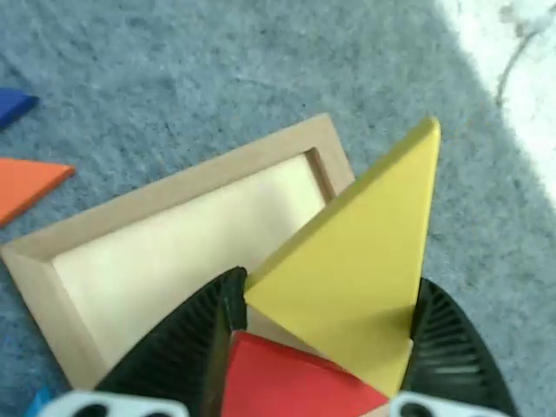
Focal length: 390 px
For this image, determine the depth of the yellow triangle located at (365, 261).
approximately 106 mm
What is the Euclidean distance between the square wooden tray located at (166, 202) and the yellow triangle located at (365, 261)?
approximately 73 mm
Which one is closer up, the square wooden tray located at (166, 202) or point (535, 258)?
the square wooden tray located at (166, 202)
